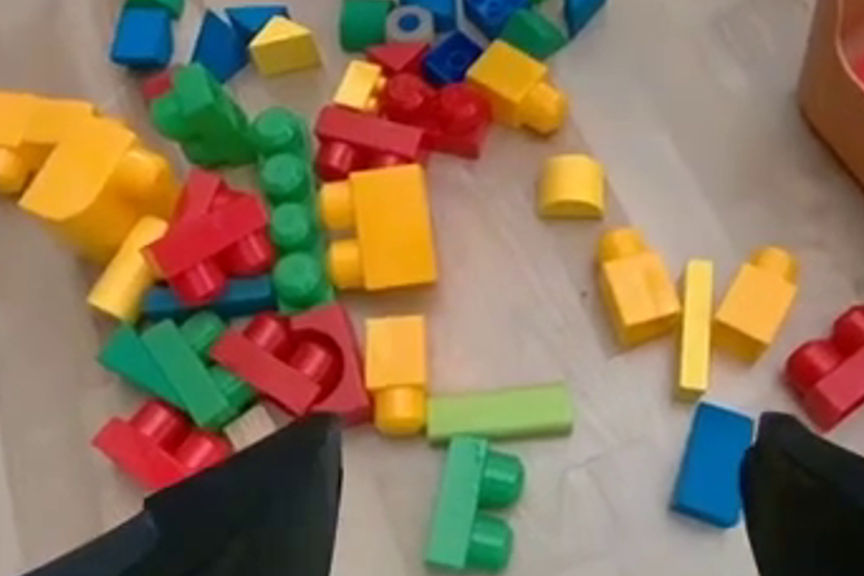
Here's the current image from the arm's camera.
Which side of the photo is the yellow block at x=756, y=304 on, right or left?

right

Which side should I shove the yellow block at x=756, y=304 from, right or left, so it slides out of the frame across the closer side edge?

left

